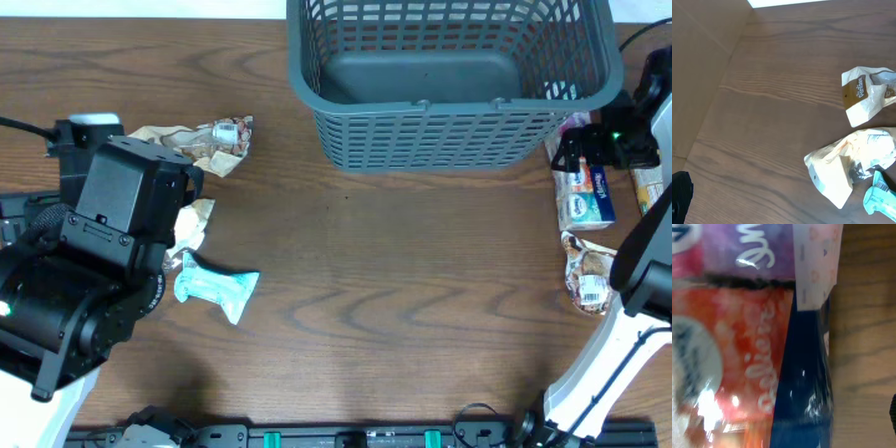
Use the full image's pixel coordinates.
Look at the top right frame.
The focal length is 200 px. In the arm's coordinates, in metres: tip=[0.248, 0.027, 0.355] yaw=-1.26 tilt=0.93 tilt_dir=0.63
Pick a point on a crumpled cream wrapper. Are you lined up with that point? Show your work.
Crumpled cream wrapper: at (857, 158)
Where the gripper would land, going straight down: (857, 196)
Offset right in the image ≈ 0.010 m
Offset up in the image ≈ 0.070 m
Image right, in the arm's axes = (cos(yaw), sin(yaw)) = (cos(-1.26), sin(-1.26)) = (0.306, -0.952)
Image up, in the arm's axes = (-sin(yaw), cos(yaw)) = (0.952, 0.306)
Move = offset right · image right + offset up · image up = 0.010 · (0.306, -0.952) + 0.070 · (0.952, 0.306) = (0.070, 0.012) m
New position = tip + move = (0.248, 0.027) + (0.070, 0.012) = (0.318, 0.039) m
Length of the move = √(0.070² + 0.012²) = 0.071 m
Lined up (within 0.02 m)? 0.071 ≥ 0.02, so no
